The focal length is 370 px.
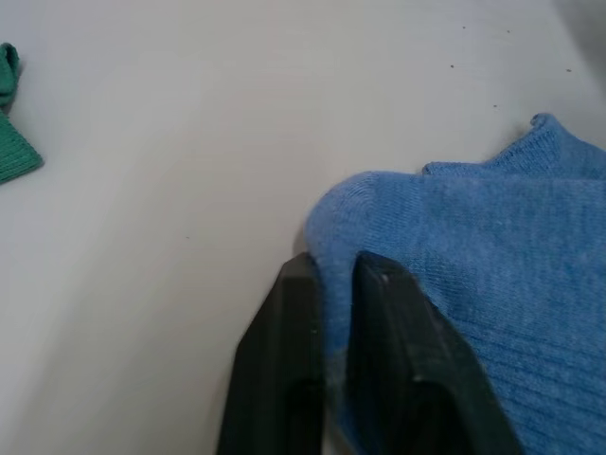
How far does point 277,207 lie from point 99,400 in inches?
2.64

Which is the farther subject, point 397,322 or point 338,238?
point 338,238

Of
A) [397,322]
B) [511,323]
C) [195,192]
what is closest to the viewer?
[397,322]

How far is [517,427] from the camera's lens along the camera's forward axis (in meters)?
0.074

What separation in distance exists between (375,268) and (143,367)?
0.060m

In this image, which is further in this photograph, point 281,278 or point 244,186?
point 244,186

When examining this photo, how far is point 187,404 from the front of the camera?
85 millimetres

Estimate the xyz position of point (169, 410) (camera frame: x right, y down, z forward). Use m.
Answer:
(-0.030, 0.042, 0.084)

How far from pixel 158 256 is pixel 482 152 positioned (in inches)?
4.53

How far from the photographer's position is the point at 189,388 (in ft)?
0.284

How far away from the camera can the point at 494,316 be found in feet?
0.285

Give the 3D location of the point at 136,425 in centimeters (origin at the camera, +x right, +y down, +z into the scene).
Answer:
(-3.6, 4.4, 8.2)

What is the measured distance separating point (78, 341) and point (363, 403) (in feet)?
0.232

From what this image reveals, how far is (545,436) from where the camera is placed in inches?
2.87

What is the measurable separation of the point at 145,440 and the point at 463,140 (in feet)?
0.445

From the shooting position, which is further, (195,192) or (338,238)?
(195,192)

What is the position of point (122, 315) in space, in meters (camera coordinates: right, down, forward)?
(-0.046, 0.023, 0.096)

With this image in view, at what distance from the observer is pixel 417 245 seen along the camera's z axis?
0.323 feet

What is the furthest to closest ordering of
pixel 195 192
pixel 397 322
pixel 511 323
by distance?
pixel 195 192
pixel 511 323
pixel 397 322

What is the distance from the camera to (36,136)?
131 mm

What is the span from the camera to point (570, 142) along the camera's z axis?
0.398ft

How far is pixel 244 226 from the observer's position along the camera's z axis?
0.111m

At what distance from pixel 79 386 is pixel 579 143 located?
0.163m
